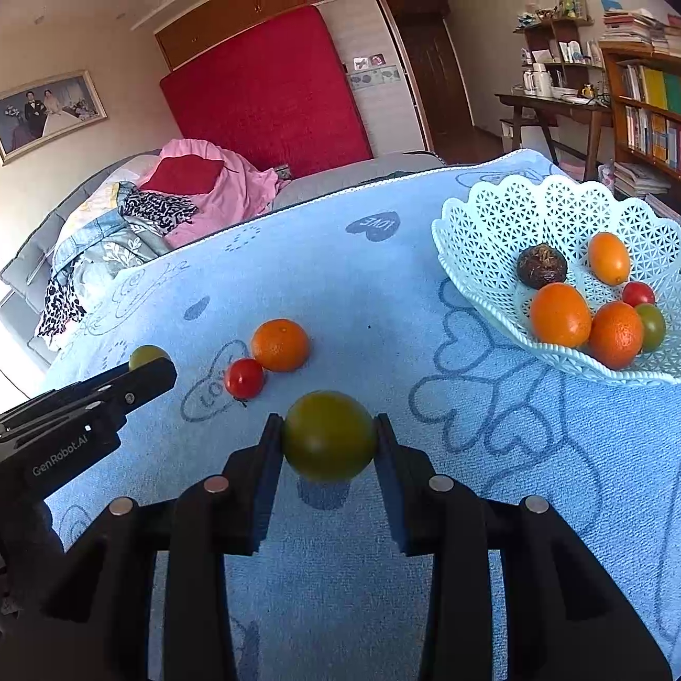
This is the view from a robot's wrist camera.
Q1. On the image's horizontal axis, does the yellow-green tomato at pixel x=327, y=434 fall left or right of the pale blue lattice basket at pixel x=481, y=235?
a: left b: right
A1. a

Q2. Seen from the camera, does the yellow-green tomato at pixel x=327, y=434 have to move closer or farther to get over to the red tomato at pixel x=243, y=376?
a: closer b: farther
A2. b

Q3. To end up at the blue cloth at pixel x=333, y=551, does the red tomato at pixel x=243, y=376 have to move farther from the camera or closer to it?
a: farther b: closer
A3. b

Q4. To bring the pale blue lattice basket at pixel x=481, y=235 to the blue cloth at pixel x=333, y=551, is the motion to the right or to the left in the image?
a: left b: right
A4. a

